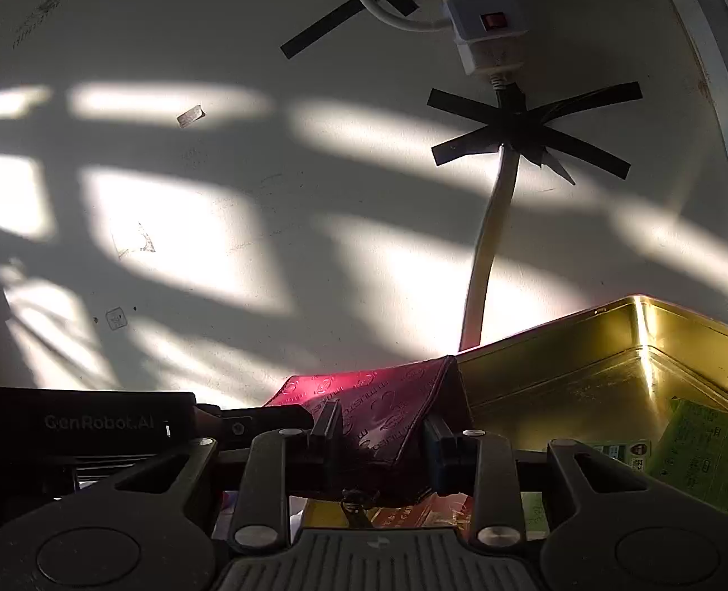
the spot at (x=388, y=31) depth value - 13.4 inches
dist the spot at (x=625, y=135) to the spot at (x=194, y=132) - 17.2 inches
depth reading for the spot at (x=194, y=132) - 15.2 inches
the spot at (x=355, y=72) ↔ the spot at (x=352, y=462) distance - 13.9 inches
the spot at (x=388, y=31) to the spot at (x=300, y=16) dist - 3.6 inches
